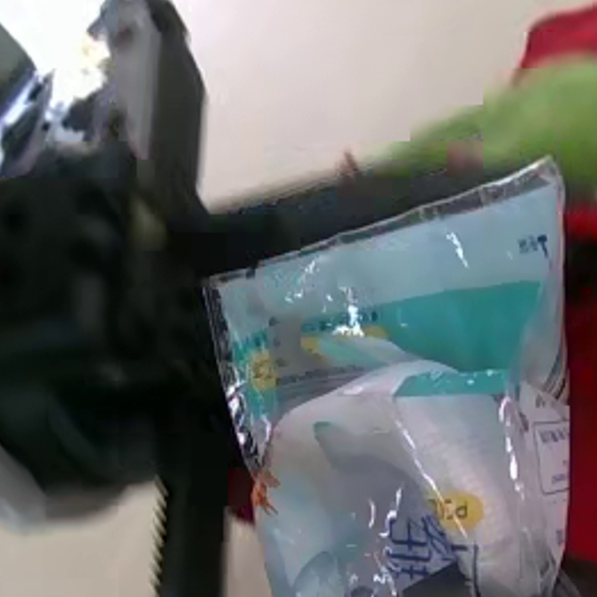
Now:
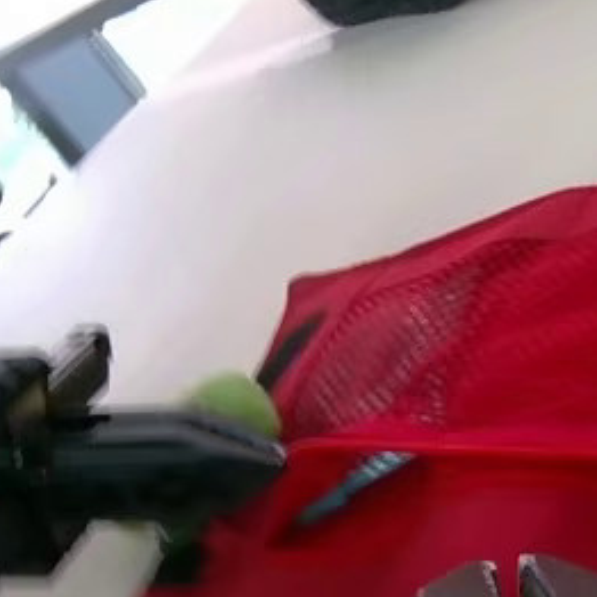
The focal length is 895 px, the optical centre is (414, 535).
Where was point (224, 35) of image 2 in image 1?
out of view
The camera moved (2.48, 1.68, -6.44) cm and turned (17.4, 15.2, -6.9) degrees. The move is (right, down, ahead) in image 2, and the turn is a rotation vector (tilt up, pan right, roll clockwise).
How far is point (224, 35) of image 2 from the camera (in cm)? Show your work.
Match in image 1: out of view, so can't triangulate
Depth ≈ 72.8 cm
